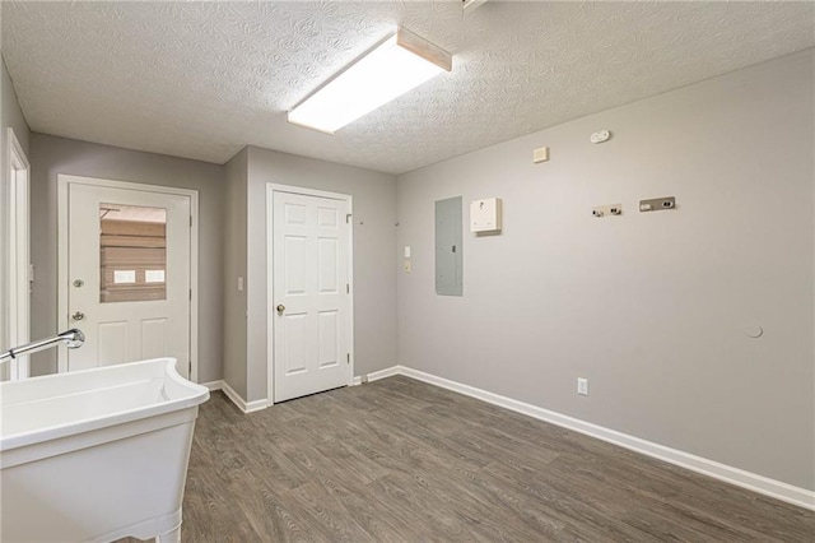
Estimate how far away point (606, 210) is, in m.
2.752
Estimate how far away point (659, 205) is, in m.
2.506
